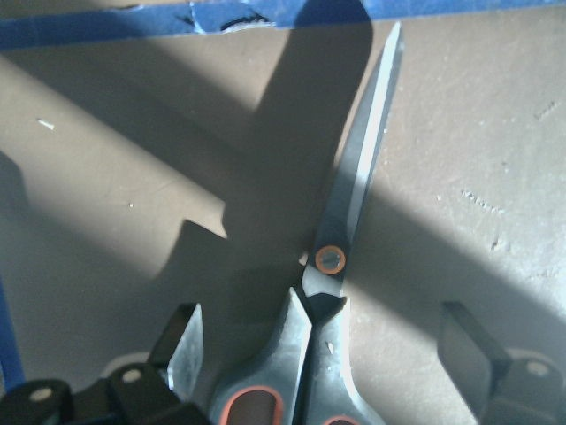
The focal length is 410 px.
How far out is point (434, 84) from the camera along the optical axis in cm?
13.9

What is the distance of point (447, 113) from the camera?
14.1cm

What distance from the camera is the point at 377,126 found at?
141mm

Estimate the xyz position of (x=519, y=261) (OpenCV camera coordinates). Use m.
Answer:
(0.084, 0.018, 0.151)

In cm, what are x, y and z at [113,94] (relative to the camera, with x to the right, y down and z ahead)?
(-6.1, -4.1, 14.3)

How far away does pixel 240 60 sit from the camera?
0.139m

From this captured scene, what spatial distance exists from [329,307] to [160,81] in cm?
9.9

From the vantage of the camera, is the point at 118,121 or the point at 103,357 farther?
the point at 103,357

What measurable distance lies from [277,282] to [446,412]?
0.283 ft

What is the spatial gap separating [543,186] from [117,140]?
15.1 centimetres

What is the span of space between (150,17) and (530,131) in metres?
0.134

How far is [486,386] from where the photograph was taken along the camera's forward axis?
0.339 feet

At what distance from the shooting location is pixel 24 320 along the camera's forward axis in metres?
0.163

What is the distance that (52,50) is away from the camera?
0.461ft

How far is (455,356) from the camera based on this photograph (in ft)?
0.407

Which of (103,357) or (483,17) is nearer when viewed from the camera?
(483,17)

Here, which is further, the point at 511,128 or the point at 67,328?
the point at 67,328

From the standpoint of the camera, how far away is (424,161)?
144 mm

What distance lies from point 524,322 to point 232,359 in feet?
0.371

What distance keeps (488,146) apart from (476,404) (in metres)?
0.083

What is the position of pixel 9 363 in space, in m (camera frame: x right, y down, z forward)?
(-0.114, 0.062, 0.167)
